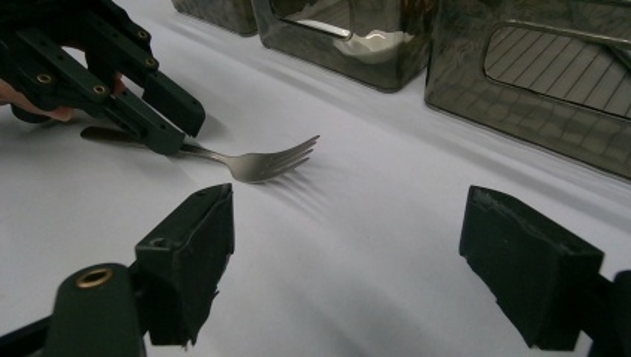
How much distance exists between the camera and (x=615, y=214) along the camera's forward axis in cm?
14.2

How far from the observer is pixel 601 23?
12.7 centimetres

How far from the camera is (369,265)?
0.141 m

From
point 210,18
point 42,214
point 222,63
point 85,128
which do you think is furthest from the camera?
point 210,18

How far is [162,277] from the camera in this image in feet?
0.206

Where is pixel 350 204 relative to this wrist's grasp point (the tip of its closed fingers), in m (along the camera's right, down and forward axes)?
(0.009, 0.007, 0.053)

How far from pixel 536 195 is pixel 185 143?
20.2 centimetres

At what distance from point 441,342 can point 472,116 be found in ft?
0.431

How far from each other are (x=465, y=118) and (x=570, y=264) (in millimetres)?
151

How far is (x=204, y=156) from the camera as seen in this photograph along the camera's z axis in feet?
0.663

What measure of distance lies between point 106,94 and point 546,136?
9.35 inches

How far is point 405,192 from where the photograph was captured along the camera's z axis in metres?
0.166

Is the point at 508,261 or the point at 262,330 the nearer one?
the point at 508,261

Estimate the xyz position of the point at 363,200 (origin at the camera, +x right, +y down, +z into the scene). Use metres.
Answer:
(0.025, 0.011, 0.166)

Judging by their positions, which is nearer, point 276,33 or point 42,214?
point 42,214

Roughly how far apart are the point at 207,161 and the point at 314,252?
9.6 centimetres

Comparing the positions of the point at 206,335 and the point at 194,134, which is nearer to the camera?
the point at 206,335

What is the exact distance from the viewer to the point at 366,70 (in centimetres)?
22.5

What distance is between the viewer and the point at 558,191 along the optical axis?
0.155 m

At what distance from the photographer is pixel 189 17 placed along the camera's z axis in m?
0.378

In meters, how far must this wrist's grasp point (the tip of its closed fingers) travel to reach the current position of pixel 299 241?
0.051

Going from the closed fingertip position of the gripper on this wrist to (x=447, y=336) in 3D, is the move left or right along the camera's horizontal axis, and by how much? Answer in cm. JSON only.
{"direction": "right", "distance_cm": 4.0}

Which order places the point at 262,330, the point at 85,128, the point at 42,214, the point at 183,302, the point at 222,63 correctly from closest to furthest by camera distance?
the point at 183,302 < the point at 262,330 < the point at 42,214 < the point at 85,128 < the point at 222,63

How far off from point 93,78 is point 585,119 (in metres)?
0.253

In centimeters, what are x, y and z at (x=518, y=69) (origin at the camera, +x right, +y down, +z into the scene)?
(14.0, -7.5, 22.2)

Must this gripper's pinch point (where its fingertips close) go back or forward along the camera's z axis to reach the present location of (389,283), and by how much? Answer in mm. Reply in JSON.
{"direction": "forward", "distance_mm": 22}

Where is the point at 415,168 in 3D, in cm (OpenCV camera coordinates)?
(5.5, -0.5, 17.6)
